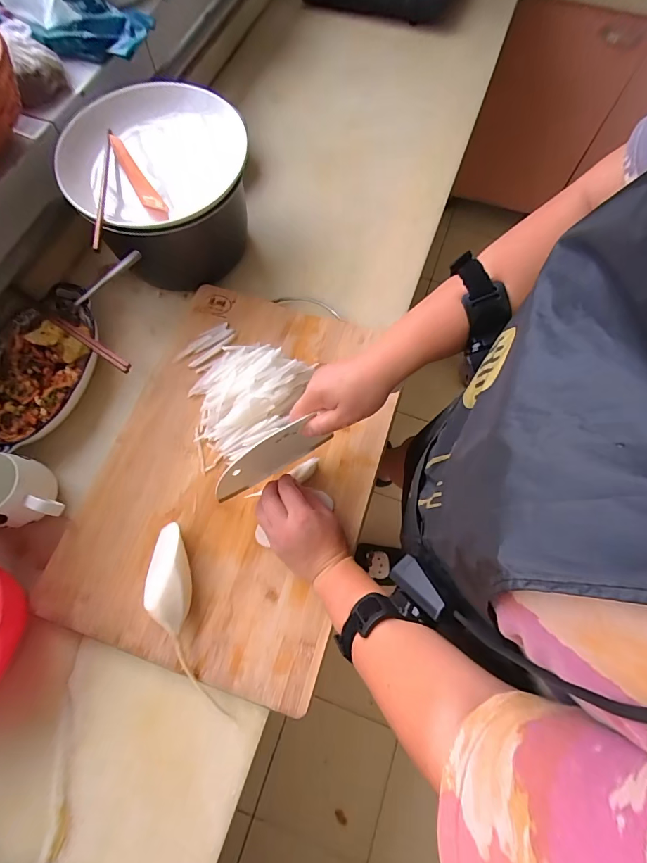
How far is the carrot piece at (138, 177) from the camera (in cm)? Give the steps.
Edges: (108, 135), (168, 219)
Real size: about 13.8 cm
Apparent size = sqrt((168 - 108)^2 + (219 - 135)^2) = 103 px
Focal length: about 400 px
Distance from the camera = focal length * real size / apparent size = 400 * 13.8 / 103 = 53.6 cm
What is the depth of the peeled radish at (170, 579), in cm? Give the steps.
Edges: (177, 524), (163, 628)
Real size: about 11.8 cm
Apparent size = sqrt((177 - 163)^2 + (628 - 524)^2) = 105 px
Distance from the camera = focal length * real size / apparent size = 400 * 11.8 / 105 = 45.0 cm
